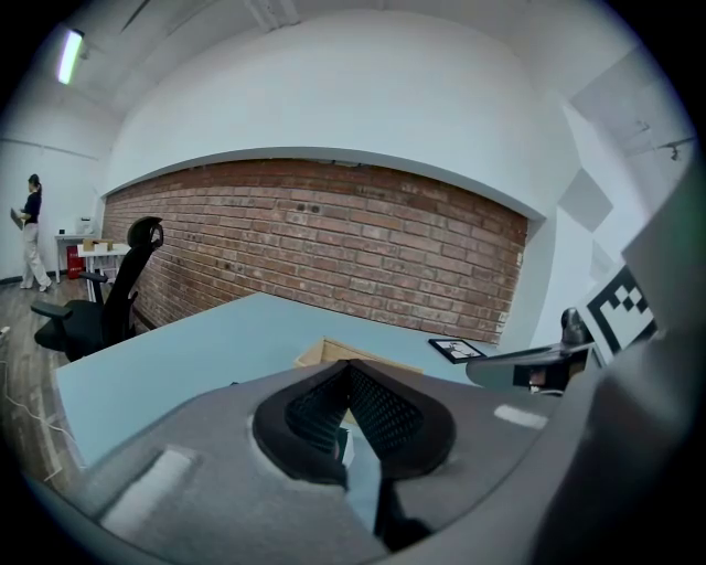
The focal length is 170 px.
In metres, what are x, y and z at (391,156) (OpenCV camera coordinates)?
(0.149, -0.467, 0.532)

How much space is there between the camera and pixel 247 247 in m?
0.774

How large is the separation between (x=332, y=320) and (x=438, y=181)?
0.776m

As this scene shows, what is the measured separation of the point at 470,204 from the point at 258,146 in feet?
3.289

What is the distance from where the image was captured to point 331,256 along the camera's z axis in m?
0.736

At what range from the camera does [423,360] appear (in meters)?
0.490

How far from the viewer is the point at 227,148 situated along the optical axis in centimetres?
58.1

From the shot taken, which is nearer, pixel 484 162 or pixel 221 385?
pixel 221 385

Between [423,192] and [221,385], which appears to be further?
[423,192]

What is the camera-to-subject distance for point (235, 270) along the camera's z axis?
798mm

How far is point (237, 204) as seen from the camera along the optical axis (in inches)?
29.62

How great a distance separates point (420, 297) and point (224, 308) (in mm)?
804

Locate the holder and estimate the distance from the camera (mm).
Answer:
(322, 354), 366 mm

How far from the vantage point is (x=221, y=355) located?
311 millimetres

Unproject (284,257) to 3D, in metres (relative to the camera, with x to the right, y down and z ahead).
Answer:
(-0.320, -0.109, 0.759)

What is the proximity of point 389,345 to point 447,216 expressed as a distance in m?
0.605

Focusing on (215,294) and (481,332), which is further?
(215,294)

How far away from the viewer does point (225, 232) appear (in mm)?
779
